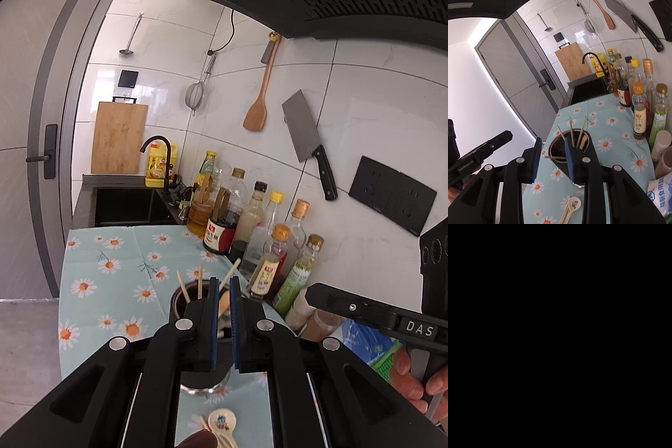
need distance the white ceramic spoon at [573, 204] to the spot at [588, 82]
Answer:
Roughly 39.9 inches.
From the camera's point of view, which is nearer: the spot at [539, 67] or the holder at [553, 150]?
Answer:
The holder at [553, 150] is in front.
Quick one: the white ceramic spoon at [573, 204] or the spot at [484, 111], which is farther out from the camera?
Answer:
The spot at [484, 111], I'd say.
